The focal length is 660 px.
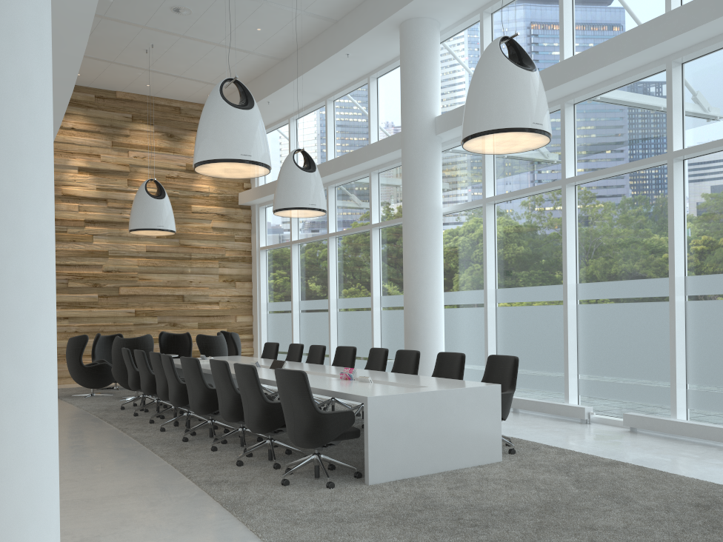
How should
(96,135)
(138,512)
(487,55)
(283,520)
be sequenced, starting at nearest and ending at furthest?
(283,520) < (138,512) < (487,55) < (96,135)

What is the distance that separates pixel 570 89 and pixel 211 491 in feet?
21.8

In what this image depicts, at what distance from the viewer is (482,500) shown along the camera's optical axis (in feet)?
15.6

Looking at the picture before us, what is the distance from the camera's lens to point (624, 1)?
838 cm

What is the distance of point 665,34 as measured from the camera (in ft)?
23.6

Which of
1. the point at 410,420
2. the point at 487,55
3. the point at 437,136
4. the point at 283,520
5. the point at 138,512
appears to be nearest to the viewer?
the point at 283,520

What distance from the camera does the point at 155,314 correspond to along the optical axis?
1553 centimetres

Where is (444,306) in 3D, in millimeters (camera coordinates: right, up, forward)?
(1429, -619, 11245)

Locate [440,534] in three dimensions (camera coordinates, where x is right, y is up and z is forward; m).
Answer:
(0.50, -1.66, 4.02)

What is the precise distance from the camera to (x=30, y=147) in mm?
2864

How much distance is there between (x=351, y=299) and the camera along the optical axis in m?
13.7

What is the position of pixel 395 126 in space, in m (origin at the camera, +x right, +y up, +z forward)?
(0.64, 2.70, 12.62)

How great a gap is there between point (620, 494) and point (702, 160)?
421 cm

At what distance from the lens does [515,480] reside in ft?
17.5

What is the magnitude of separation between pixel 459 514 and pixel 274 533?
1.28 m

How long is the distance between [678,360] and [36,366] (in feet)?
22.2

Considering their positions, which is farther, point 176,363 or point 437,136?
point 437,136

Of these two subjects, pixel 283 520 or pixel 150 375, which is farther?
pixel 150 375

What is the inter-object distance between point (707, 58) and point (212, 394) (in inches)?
259

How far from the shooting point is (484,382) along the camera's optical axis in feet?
22.7

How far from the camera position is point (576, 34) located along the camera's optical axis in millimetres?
9022

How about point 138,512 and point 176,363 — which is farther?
point 176,363

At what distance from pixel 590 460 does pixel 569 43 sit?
571 centimetres
